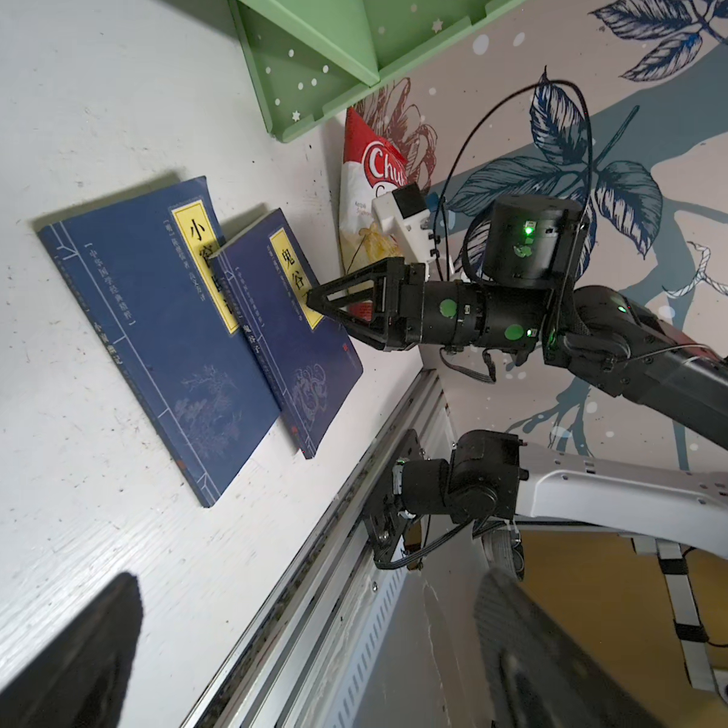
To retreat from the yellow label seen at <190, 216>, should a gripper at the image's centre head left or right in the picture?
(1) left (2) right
2
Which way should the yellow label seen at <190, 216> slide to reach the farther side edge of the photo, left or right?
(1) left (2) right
2
